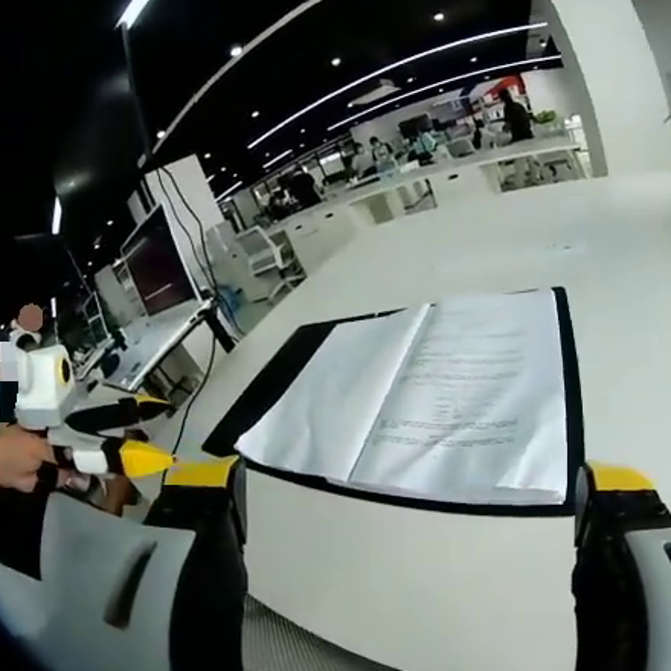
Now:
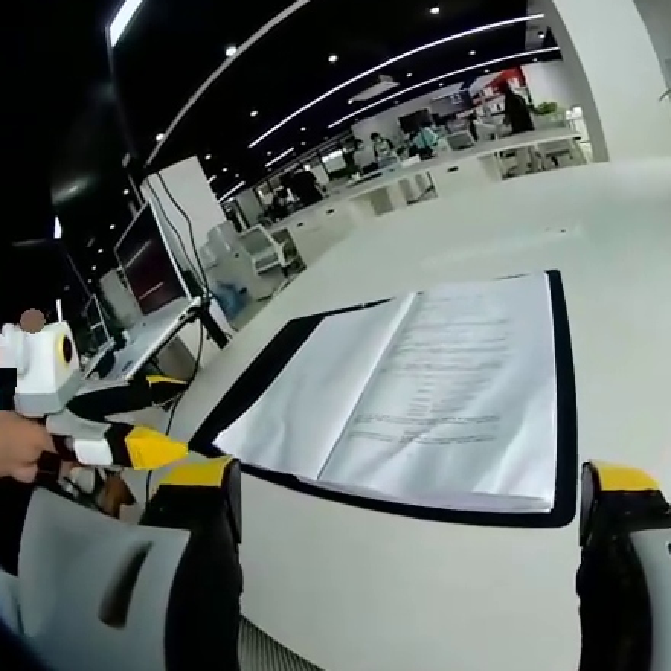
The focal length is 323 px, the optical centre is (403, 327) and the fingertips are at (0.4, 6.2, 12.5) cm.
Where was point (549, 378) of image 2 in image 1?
[559, 387]
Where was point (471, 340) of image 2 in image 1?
[487, 352]
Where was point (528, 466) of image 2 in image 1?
[544, 464]
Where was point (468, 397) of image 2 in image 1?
[487, 404]
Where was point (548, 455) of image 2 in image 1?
[560, 454]
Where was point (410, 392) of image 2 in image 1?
[432, 399]
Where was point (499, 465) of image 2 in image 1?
[519, 464]
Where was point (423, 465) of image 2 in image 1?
[448, 466]
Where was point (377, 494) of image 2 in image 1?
[406, 493]
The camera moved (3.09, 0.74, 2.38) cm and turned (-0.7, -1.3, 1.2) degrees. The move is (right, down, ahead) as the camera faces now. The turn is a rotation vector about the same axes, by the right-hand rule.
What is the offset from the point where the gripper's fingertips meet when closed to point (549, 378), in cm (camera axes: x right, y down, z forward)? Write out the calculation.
In image 1: (559, 387)
Lens distortion: too large to triangulate
Depth ~ 23.9 cm
Right of the camera ~ 11.8 cm
Down from the camera ~ 4.2 cm
Offset = (right, down, depth) - fingertips = (11.8, 4.2, 23.9) - (0.4, 6.2, 12.5) = (11.4, -2.0, 11.4) cm
Between the fingers? no
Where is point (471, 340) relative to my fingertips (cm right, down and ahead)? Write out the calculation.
In image 1: (487, 352)
Lens distortion: small
Without the rotation = (487, 352) rotated by (0.7, 1.3, -1.2) degrees = (495, 346)
Parallax in x = 495 - 471 = 24 px
Pixels from centre = 495 - 403 = 92 px
Depth = (focal length * move right - pixels from centre * move ahead) / parallax = (323 * 3.09 - 92 * 2.38) / 24 = (998.07 - 218.96) / 24 = 779.11 / 24 = 32.5 cm
Right of the camera ~ 7.0 cm
Down from the camera ~ 1.4 cm
Offset = (right, down, depth) - fingertips = (7.0, 1.4, 32.5) - (0.4, 6.2, 12.5) = (6.6, -4.8, 20.0) cm
Between the fingers? no
